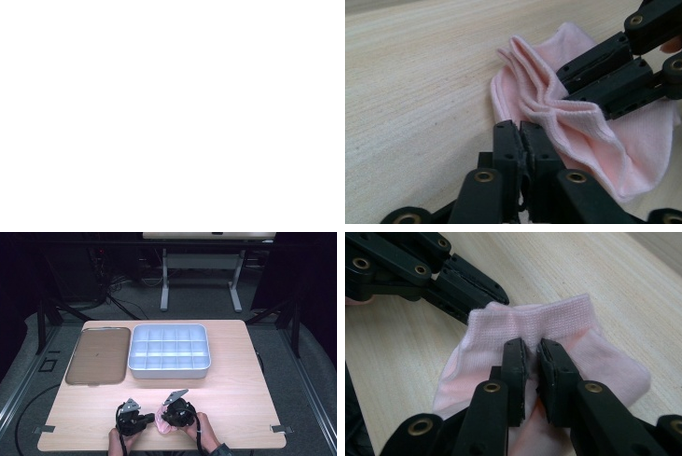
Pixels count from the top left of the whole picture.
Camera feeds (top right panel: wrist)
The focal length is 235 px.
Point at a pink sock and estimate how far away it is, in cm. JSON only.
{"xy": [590, 134], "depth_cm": 9.9}
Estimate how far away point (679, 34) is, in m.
0.108
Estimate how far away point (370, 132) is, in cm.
10.0
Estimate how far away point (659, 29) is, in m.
0.107
